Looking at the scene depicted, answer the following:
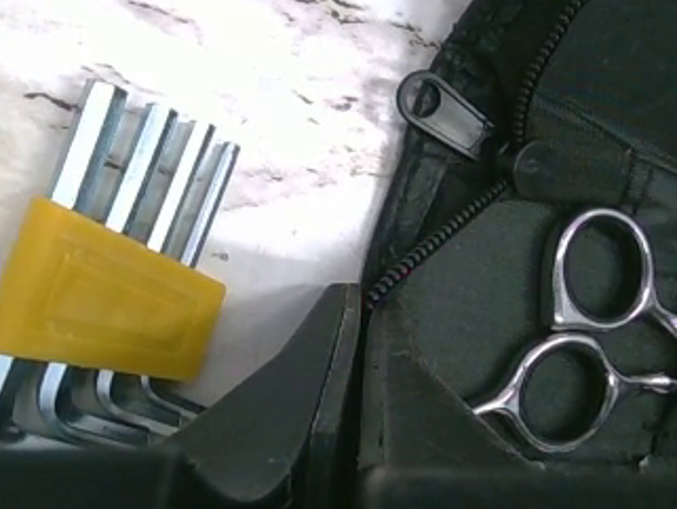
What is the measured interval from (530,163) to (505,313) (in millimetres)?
30

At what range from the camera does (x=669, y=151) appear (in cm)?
17.6

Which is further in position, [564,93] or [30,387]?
[564,93]

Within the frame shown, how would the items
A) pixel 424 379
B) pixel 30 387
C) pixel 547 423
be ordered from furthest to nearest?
pixel 547 423, pixel 30 387, pixel 424 379

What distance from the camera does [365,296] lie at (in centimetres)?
14.7

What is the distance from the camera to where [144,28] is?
0.445ft

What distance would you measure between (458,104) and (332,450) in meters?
0.087

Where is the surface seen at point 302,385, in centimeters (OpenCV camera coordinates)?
(-0.4, 1.6, 10.0)

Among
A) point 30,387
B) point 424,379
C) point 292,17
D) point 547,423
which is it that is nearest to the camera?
point 424,379

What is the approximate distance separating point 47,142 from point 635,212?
117 mm

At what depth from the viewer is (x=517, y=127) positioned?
15.5 centimetres

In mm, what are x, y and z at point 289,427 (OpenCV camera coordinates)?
(-5, 18, 88)

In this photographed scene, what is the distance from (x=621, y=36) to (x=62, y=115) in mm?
103

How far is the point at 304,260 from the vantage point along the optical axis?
0.150 m

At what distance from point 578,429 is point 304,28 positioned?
100 millimetres

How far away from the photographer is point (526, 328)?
16.6 cm

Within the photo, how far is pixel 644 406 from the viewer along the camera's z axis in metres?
0.185

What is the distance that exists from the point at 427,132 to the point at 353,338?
0.050m

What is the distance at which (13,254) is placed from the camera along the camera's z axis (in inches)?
4.85

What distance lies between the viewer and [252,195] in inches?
5.72

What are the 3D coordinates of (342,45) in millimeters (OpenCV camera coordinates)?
(1, -39, 151)

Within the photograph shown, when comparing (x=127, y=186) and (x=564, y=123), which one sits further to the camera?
(x=564, y=123)

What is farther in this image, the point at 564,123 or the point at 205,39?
the point at 564,123
